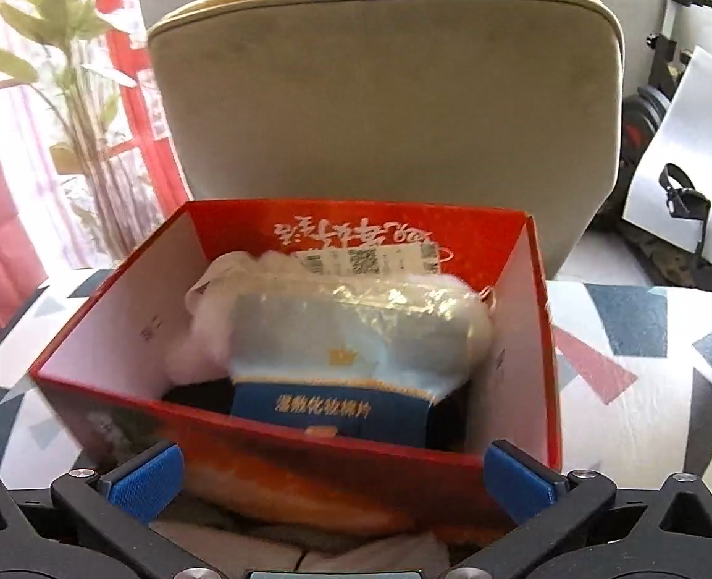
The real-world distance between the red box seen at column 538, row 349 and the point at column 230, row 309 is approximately 22 centimeters.
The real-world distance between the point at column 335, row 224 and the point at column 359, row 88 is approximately 12 centimeters.
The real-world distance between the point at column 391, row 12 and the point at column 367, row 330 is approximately 23 centimeters.
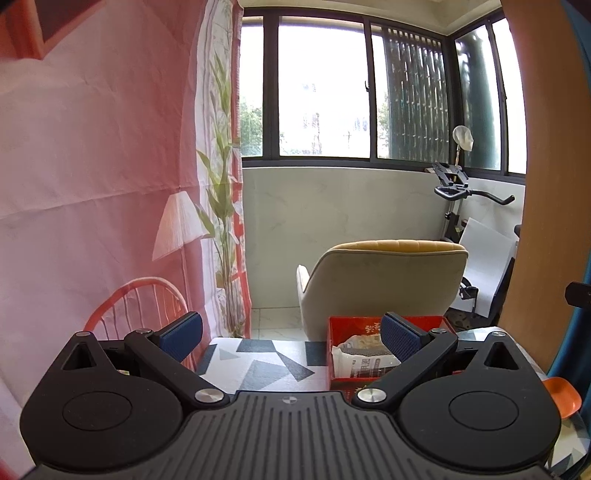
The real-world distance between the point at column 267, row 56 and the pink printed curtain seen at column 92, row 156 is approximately 189 centimeters.
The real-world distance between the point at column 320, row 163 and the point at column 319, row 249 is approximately 61 centimeters.
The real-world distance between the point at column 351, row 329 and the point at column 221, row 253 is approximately 46 centimeters.
